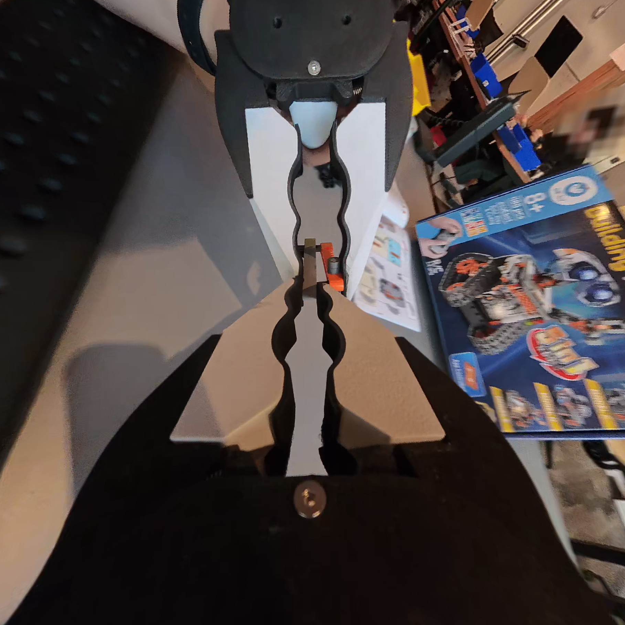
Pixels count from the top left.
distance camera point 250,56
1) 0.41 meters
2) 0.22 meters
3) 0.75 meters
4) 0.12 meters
4
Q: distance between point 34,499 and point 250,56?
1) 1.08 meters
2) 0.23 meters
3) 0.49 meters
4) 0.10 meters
2
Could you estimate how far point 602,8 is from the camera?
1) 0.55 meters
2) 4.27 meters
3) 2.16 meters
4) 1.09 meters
2
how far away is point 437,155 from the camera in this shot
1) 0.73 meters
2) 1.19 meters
1
